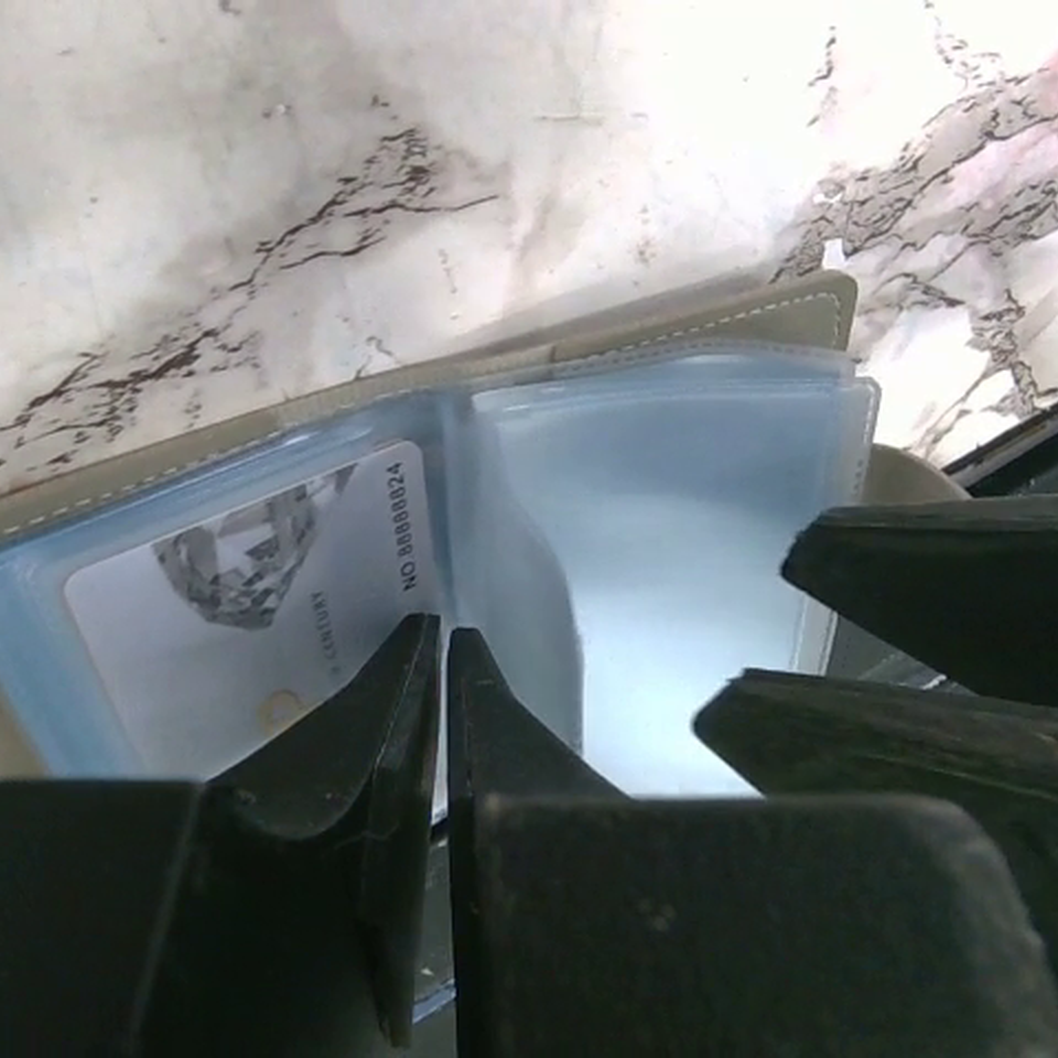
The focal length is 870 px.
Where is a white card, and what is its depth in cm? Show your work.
Location: (225, 627)
Opposite edges: (106, 688), (434, 557)
Size in the image = √((434 - 106)² + (688 - 557)²) = 353 px
Actual size ≈ 5.5 cm
Distance from the camera = focal length · actual size / size in the image = 870 · 5.5 / 353 = 13.6 cm
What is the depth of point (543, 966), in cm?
2.9
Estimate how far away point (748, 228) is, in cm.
15.1
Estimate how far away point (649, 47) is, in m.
0.125
